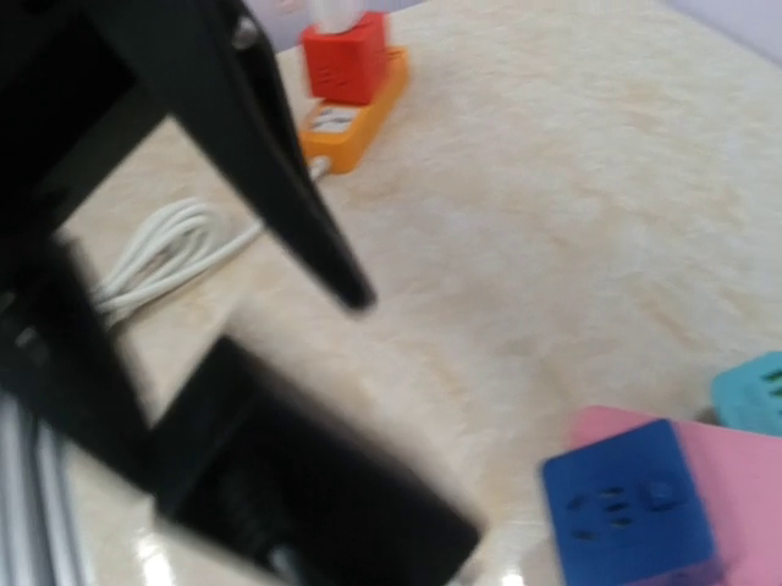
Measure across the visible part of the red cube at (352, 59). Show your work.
True span ≈ 6.7 cm
Opposite edges: (307, 62), (386, 57)
Span in the image = √((386 - 307)² + (62 - 57)²) = 79 px
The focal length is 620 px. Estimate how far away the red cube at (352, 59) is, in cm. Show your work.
Distance from the camera = focal length × true span / span in the image = 620 × 6.7 / 79 = 52.6 cm
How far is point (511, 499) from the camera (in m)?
0.317
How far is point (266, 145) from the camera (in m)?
0.092
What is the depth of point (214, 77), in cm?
8.8
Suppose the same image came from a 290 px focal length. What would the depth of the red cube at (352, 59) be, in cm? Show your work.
Distance from the camera = focal length × true span / span in the image = 290 × 6.7 / 79 = 24.6 cm
